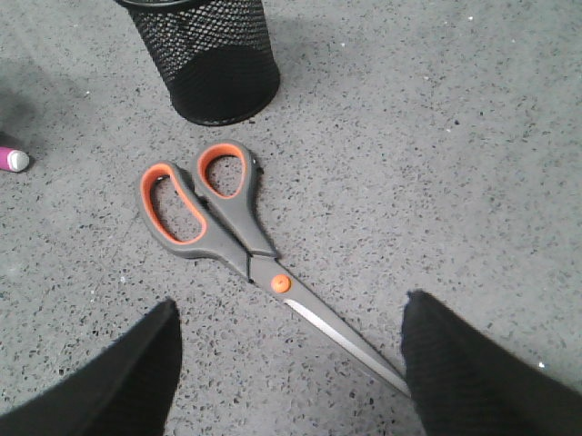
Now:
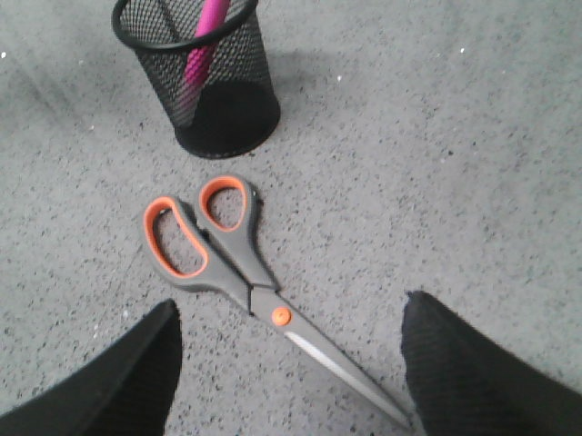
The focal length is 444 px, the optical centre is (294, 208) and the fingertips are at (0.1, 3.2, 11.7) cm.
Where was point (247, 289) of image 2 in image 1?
[246, 257]
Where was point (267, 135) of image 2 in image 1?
[267, 103]
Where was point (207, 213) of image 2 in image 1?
[206, 180]
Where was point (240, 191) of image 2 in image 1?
[239, 158]
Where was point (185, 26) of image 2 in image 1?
out of view
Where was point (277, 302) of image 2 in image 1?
[277, 269]
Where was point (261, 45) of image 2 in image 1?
[261, 10]
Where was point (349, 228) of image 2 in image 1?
[351, 197]
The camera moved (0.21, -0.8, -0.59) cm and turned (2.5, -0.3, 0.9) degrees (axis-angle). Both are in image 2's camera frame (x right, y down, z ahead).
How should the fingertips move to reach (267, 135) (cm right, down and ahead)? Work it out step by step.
In image 1: (267, 103)
Lens distortion: small, but the parallax is too slight for a reliable depth
Depth by eye ≈ 33.2 cm
Right of the camera = (x - centre x) · depth / focal length = (267 - 294) · 33.2 / 444 = -2.0 cm
Down from the camera = (y - centre y) · depth / focal length = (135 - 208) · 33.2 / 444 = -5.5 cm
From the fingertips = (right, down, depth) - fingertips = (-2.0, -5.5, 33.2) - (0.1, 3.2, 11.7) = (-2.1, -8.7, 21.5) cm
Between the fingers? no
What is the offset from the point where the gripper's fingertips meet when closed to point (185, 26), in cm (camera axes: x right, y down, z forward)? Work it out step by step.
In image 1: out of view, so can't triangulate
Depth by eye ≈ 29.8 cm
Right of the camera = (x - centre x) · depth / focal length = (185 - 294) · 29.8 / 444 = -7.3 cm
Down from the camera = (y - centre y) · depth / focal length = (26 - 208) · 29.8 / 444 = -12.2 cm
From the fingertips = (right, down, depth) - fingertips = (-7.3, -12.2, 29.8) - (0.1, 3.2, 11.7) = (-7.4, -15.4, 18.1) cm
Between the fingers? no
